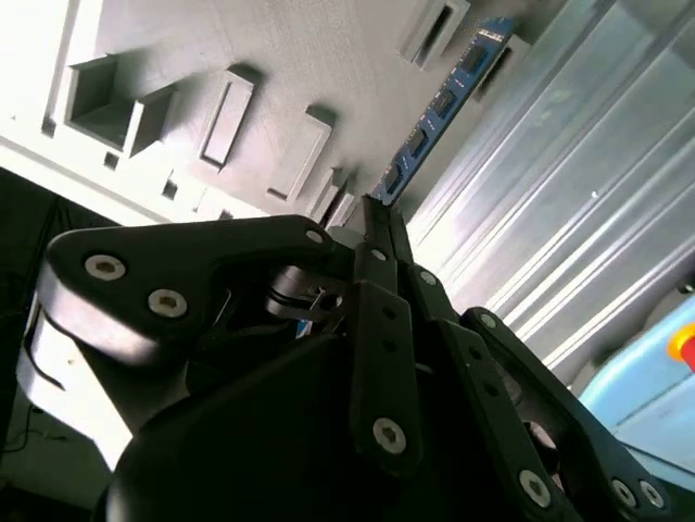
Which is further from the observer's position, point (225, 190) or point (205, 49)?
point (225, 190)

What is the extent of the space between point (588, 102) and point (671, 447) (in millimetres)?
295

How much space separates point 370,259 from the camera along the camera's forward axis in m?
0.121

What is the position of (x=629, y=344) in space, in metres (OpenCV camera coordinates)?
(0.195, 0.060, 0.294)

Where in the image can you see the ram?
(447, 100)

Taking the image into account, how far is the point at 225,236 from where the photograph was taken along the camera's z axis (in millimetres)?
99

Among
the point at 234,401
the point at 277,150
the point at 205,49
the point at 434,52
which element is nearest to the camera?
the point at 234,401

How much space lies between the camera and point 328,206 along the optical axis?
253mm

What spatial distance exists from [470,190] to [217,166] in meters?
0.157

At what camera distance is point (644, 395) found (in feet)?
1.013

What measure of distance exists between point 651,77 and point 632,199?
0.244 ft

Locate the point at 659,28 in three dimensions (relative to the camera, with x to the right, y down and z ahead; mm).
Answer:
(164, -119, 223)

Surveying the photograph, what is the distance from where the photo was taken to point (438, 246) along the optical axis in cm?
29.6

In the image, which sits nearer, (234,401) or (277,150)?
(234,401)

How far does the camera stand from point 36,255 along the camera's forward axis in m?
1.192

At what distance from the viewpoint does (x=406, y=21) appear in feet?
0.723

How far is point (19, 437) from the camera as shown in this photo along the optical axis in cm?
157.0

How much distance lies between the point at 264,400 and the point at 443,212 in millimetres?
232
